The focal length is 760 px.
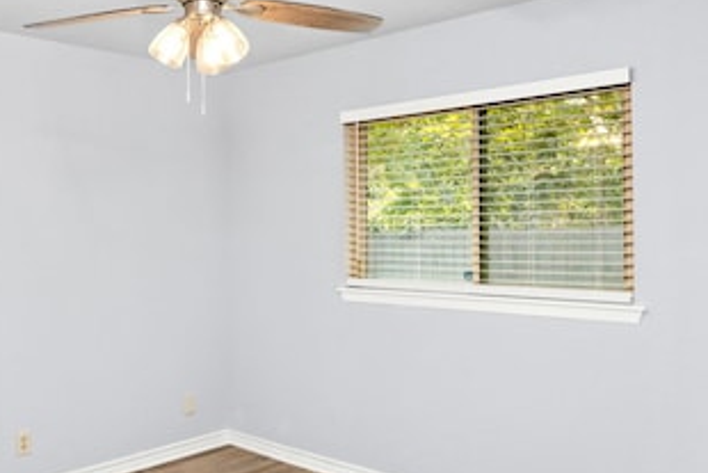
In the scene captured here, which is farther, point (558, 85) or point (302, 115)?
point (302, 115)

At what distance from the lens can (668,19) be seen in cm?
312

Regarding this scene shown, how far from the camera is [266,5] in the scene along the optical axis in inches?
95.6

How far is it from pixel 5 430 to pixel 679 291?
3.05 m

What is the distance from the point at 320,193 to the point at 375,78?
2.28ft

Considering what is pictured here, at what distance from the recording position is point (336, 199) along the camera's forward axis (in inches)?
164

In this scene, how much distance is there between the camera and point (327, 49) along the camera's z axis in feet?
13.6

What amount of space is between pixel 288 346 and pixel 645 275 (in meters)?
1.99

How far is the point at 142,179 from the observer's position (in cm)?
418

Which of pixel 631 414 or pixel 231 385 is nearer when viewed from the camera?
pixel 631 414

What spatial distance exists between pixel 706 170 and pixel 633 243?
0.38 m

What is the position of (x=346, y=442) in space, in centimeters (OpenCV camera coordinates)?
(-6, 111, 413)

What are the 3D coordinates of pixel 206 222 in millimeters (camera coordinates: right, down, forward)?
(-909, -84, 4531)

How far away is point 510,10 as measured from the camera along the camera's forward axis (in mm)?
3521

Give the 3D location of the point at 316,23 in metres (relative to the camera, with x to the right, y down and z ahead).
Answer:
(-0.14, -0.72, 2.56)

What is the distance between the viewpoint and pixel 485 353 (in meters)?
3.61

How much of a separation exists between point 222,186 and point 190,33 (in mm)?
2379

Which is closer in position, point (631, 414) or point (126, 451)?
point (631, 414)

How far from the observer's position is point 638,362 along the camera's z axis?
3201 mm

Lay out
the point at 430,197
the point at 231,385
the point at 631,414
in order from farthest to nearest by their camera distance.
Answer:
the point at 231,385
the point at 430,197
the point at 631,414

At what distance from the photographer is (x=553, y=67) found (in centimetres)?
341

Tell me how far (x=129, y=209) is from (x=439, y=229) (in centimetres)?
169

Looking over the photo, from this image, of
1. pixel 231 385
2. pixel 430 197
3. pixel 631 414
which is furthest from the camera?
pixel 231 385
